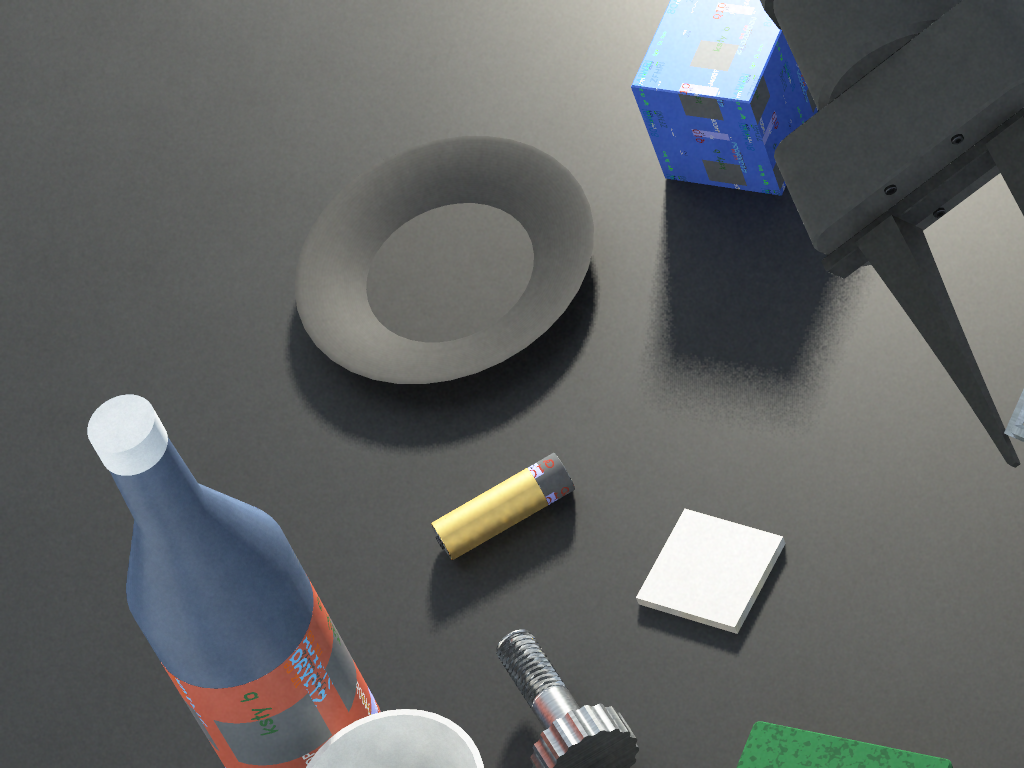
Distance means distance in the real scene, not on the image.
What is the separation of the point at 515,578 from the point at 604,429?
93 mm

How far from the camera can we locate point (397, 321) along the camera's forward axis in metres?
2.163

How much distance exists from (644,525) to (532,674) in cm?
11.4

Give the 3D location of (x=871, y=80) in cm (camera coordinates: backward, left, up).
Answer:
(-164.5, -14.0, 11.8)

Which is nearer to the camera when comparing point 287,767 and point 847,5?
point 847,5

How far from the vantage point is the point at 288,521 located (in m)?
2.110

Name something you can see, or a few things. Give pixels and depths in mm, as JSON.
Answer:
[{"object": "battery", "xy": [502, 506], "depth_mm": 2057}, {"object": "bottle", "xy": [226, 604], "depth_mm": 1836}]

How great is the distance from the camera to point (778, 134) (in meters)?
2.132

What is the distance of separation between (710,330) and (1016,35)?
517mm

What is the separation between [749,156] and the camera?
6.990 feet

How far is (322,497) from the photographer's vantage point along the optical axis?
2114 millimetres

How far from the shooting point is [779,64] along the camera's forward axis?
6.950ft

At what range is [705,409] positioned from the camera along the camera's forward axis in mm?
2083

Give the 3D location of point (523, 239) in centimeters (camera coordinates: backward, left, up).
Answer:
(-217.3, -0.6, 7.4)

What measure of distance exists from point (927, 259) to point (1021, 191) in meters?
0.053

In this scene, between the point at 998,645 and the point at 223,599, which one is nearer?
the point at 223,599

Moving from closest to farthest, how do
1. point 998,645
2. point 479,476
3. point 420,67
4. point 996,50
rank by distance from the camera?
point 996,50
point 998,645
point 479,476
point 420,67

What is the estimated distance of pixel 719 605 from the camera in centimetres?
200.5
